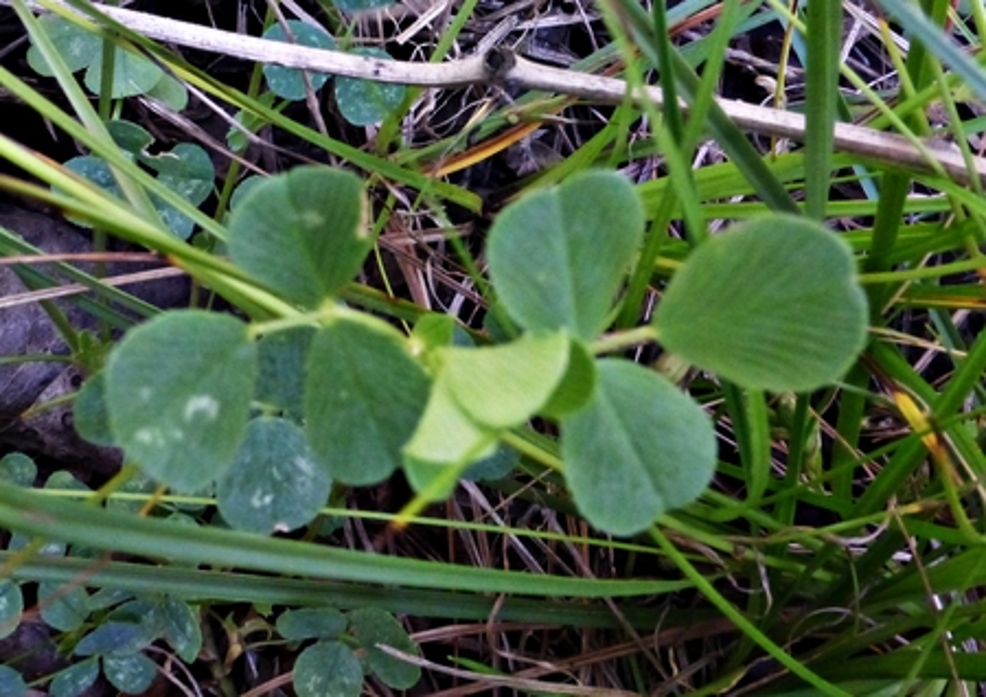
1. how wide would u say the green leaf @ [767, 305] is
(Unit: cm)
roughly 1.6 centimetres
